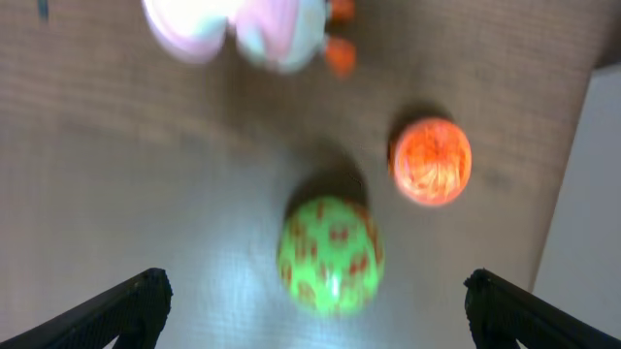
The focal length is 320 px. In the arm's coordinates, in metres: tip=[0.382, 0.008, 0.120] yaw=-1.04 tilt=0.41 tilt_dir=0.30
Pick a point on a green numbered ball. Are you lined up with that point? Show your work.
Green numbered ball: at (331, 250)
Where the gripper would land: (296, 227)
Offset right in the picture ≈ 0.018 m
Offset up in the picture ≈ -0.009 m
Picture right, in the arm's axes = (cos(yaw), sin(yaw)) = (cos(-1.04), sin(-1.04)) = (0.506, -0.862)
Picture up, in the arm's axes = (-sin(yaw), cos(yaw)) = (0.862, 0.506)
Move = offset right · picture right + offset up · picture up = 0.018 · (0.506, -0.862) + (-0.009) · (0.862, 0.506) = (0.001, -0.020) m
New position = tip + move = (0.382, 0.008) + (0.001, -0.020) = (0.383, -0.012) m
Length of the move = √(0.001² + (-0.020)²) = 0.02002 m
Lined up (within 0.02 m)? 0.02002 ≥ 0.02, so no
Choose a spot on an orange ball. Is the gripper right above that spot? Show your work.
Orange ball: at (430, 151)
Where the gripper would land: (296, 227)
Offset right in the picture ≈ 0.087 m
Offset up in the picture ≈ 0.044 m
Picture right, in the arm's axes = (cos(yaw), sin(yaw)) = (cos(-1.04), sin(-1.04)) = (0.506, -0.862)
Picture up, in the arm's axes = (-sin(yaw), cos(yaw)) = (0.862, 0.506)
Move = offset right · picture right + offset up · picture up = 0.087 · (0.506, -0.862) + 0.044 · (0.862, 0.506) = (0.082, -0.053) m
New position = tip + move = (0.382, 0.008) + (0.082, -0.053) = (0.464, -0.045) m
Length of the move = √(0.082² + (-0.053)²) = 0.098 m
Lined up (within 0.02 m)? 0.098 ≥ 0.02, so no
